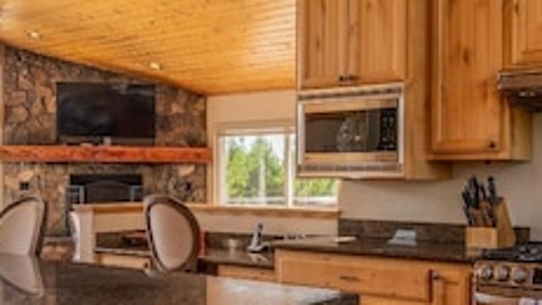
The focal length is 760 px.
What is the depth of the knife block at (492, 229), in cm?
365.6
